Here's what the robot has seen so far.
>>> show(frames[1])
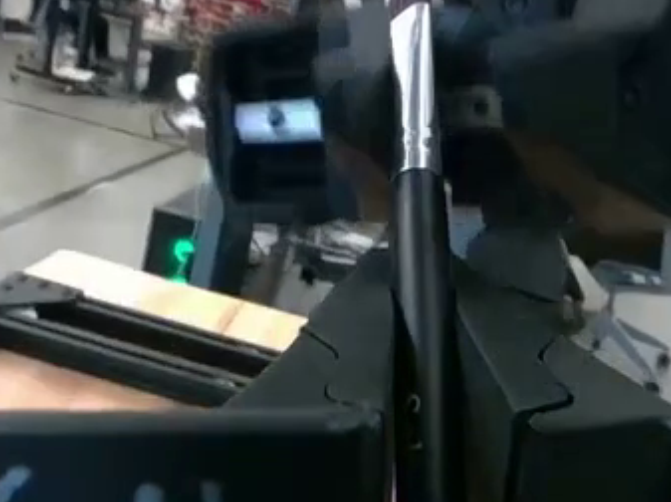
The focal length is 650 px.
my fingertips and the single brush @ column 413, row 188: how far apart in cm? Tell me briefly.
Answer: About 2.1 cm from the single brush @ column 413, row 188.
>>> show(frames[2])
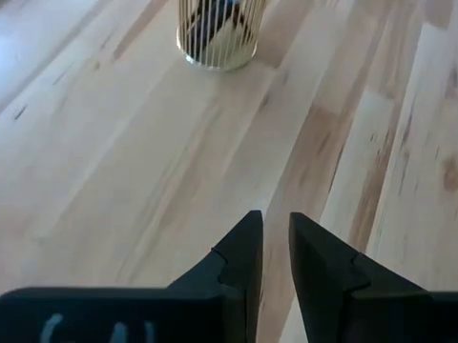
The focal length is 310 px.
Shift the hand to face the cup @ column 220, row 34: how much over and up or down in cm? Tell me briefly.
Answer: 3.8 cm to the left and 7.8 cm up, then it's aligned.
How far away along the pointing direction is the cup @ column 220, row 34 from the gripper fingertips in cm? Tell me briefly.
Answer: Roughly 19.1 cm ahead of the tips.
